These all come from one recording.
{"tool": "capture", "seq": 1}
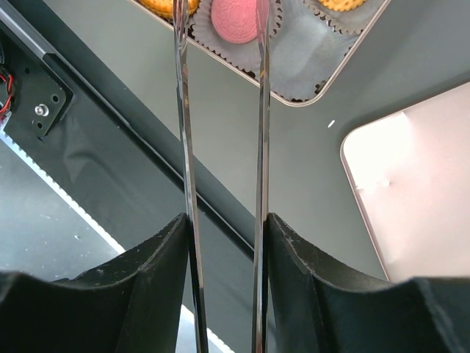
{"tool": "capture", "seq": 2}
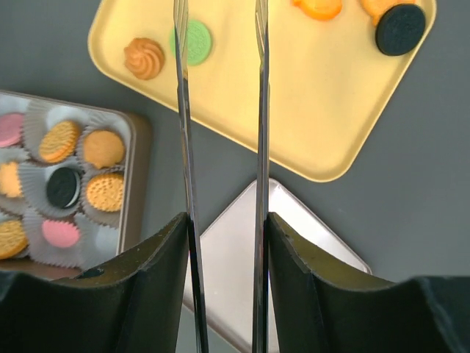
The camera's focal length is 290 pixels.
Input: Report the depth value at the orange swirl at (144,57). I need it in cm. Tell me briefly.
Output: Estimated at 29.5 centimetres.
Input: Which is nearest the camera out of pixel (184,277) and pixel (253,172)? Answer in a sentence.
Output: Pixel (184,277) is closer.
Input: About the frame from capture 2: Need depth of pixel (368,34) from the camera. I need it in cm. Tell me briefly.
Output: Approximately 29.4 centimetres.
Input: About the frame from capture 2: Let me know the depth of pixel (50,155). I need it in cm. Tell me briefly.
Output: Looks like 29.4 centimetres.
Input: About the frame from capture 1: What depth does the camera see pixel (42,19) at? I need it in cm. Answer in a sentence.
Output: Pixel (42,19) sits about 29.5 centimetres away.
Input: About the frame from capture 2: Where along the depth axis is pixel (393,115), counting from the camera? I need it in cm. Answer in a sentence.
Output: It's about 30.9 centimetres away.
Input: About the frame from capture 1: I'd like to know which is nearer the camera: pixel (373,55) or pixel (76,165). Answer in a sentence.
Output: It looks like pixel (373,55) is nearer.
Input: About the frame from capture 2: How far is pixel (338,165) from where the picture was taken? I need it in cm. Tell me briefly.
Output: Around 31.9 centimetres.
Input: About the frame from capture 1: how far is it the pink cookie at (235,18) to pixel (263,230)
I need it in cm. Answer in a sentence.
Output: The distance is about 17.3 centimetres.
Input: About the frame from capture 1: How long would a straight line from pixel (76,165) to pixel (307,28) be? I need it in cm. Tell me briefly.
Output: Straight line: 28.5 centimetres.
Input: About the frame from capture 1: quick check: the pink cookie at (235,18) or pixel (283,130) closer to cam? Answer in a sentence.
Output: The pink cookie at (235,18) is in front.
